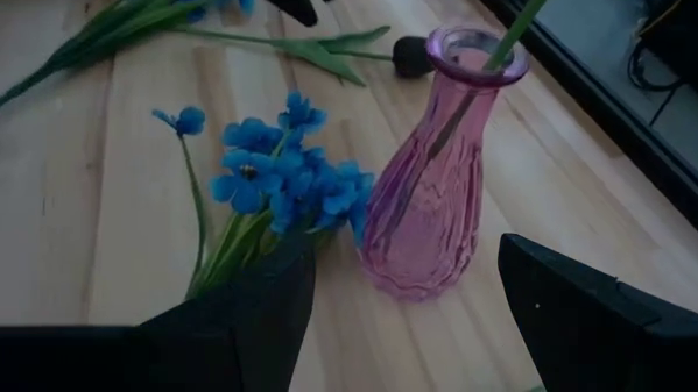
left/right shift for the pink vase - 1.5 cm right.
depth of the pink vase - 16.0 cm.
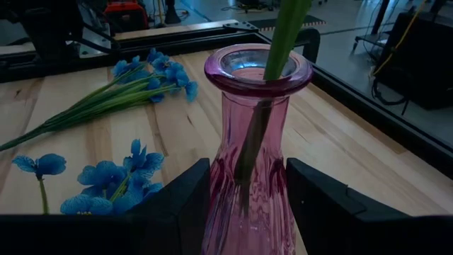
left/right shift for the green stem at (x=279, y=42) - 0.5 cm right.
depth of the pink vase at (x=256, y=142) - 8.5 cm.
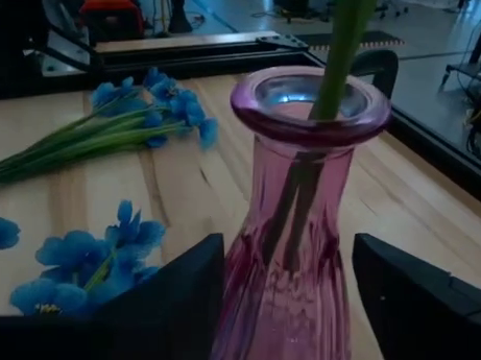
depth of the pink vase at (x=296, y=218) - 8.3 cm.
